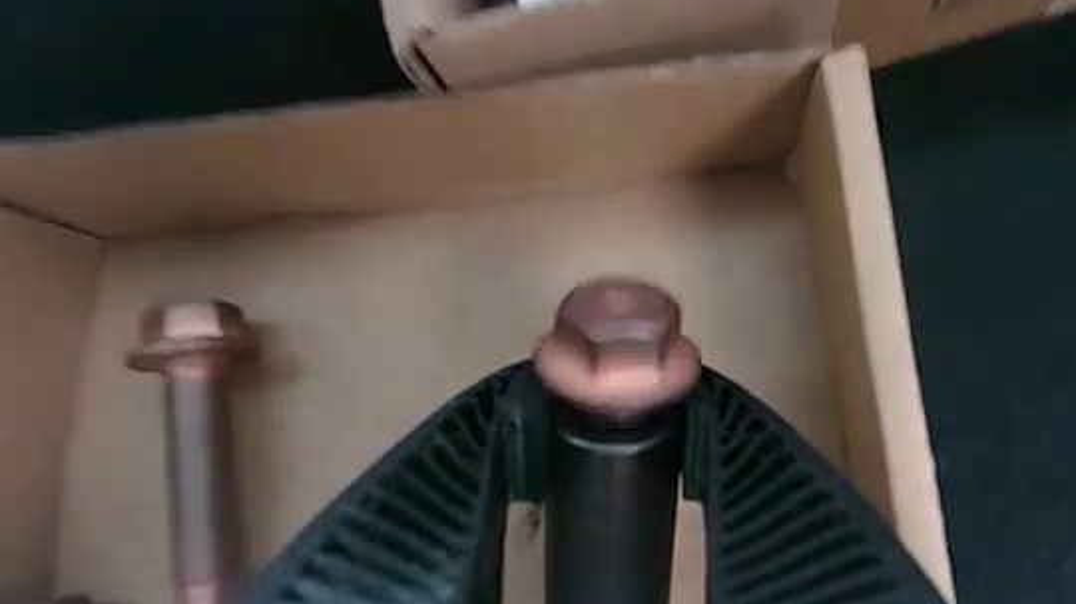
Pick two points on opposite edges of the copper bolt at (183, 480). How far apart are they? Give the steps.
True size ≈ 5.1 cm
Endpoints: (176, 589), (195, 301)
Size in the image = √((195 − 176)² + (589 − 301)²) = 289 px
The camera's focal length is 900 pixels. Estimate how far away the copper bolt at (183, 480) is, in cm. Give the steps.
Depth = focal length × true size ÷ size in the image = 900 × 5.1 ÷ 289 = 15.9 cm
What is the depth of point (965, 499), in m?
0.15
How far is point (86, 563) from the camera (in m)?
0.18
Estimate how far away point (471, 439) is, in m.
0.11
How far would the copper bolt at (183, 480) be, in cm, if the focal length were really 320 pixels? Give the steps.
Depth = focal length × true size ÷ size in the image = 320 × 5.1 ÷ 289 = 5.6 cm
